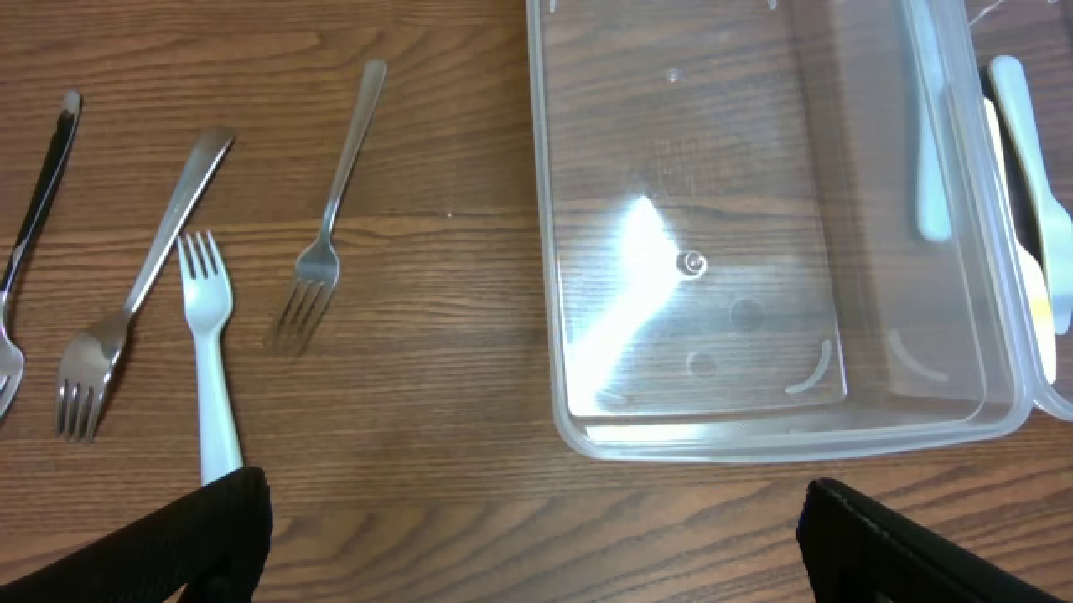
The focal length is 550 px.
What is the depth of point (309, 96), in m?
0.323
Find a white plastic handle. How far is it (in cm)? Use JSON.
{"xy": [222, 453], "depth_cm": 27.8}
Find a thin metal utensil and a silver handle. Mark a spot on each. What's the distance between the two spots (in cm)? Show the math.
Thin metal utensil: pixel (311, 290), depth ≈ 30.0 cm
Silver handle: pixel (213, 143), depth ≈ 31.3 cm
Gap in the image plane ≈ 10.6 cm
Depth gap = 31.3 - 30.0 = 1.3 cm
Total distance = √(gap in the image plane² + depth gap²) = √(10.6² + 1.3²) = 10.7 cm
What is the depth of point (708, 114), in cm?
33.1
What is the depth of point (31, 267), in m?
0.296
